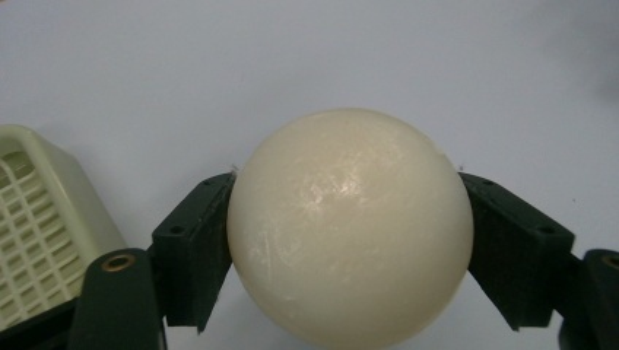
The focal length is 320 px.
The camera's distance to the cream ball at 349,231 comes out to 7.2 cm.
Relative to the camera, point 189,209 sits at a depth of 7.7 cm.
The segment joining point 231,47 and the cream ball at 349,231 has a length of 21.3 cm.
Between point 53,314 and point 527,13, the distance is 34.0 cm.
